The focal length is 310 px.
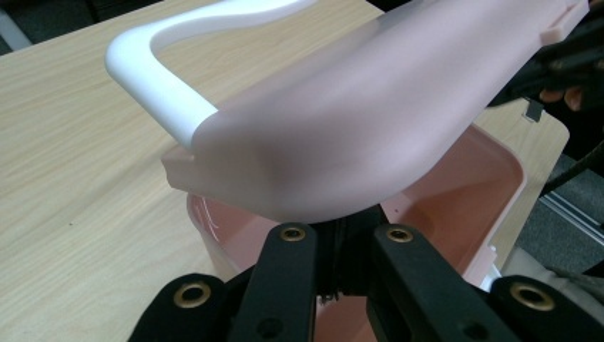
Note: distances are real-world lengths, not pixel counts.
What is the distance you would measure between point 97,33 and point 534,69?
0.513m

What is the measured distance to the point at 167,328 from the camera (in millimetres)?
52

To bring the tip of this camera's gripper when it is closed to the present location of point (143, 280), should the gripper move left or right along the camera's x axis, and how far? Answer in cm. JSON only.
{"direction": "left", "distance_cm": 15.1}

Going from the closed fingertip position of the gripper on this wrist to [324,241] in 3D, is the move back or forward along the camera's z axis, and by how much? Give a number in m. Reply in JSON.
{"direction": "back", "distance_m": 0.029}

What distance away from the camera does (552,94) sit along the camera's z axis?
0.221 m

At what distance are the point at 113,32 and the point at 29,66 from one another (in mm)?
112

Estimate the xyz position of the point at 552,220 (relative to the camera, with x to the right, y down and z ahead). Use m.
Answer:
(0.959, 0.188, 1.176)

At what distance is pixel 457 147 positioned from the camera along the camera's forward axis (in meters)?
0.279

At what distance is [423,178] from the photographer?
12.70 inches

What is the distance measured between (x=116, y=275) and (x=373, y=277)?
275mm

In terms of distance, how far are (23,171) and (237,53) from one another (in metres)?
0.289

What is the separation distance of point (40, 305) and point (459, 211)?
0.378 meters

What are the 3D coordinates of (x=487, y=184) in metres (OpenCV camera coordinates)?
(0.161, 0.012, 0.267)

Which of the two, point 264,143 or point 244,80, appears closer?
point 264,143

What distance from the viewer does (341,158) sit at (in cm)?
7.4

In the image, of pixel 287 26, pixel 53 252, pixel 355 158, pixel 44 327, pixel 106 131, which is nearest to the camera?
pixel 355 158

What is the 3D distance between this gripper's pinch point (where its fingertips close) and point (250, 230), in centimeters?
21.0

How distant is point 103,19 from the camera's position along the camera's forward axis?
1333 millimetres

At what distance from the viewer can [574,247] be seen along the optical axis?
112.5 cm

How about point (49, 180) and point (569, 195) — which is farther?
point (569, 195)

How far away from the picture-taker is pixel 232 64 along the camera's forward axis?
1.426 feet

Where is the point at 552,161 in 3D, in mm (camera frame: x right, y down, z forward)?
(352, -13, 431)

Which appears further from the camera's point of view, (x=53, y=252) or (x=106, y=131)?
(x=106, y=131)

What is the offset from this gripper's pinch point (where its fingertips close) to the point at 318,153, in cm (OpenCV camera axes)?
(-0.6, -1.2, -3.9)

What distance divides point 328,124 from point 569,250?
1.451 metres

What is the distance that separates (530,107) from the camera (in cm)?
48.5

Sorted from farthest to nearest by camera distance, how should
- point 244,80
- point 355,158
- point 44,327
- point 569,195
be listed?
point 569,195 → point 244,80 → point 44,327 → point 355,158
